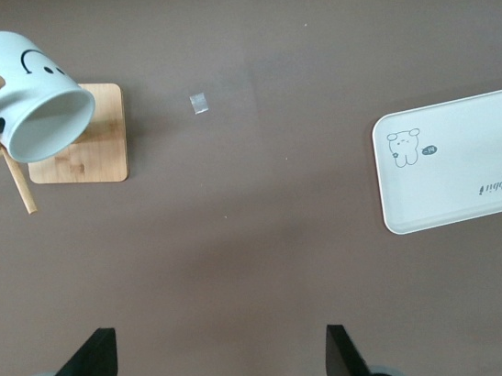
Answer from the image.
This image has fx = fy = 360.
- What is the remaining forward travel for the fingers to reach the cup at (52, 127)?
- 0.213 m
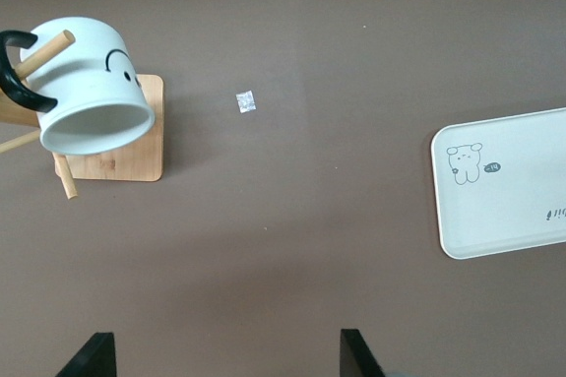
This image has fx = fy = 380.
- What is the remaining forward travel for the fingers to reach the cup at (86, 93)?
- 0.129 m
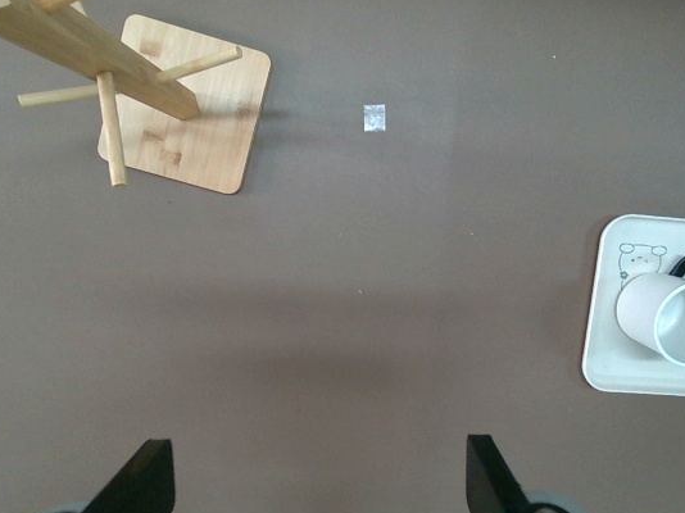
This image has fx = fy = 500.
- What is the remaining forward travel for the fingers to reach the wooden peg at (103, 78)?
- 0.181 m
